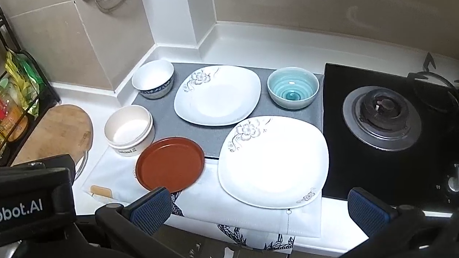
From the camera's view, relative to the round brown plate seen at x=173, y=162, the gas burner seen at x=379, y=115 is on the right.
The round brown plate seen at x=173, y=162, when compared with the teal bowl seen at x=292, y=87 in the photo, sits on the left.
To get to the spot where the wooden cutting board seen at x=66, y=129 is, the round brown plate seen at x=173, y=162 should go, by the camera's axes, 36 cm to the left, 7 cm up and 7 cm forward.
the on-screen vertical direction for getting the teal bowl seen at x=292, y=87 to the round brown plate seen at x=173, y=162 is down
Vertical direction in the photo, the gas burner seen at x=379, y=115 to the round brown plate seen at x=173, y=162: down.
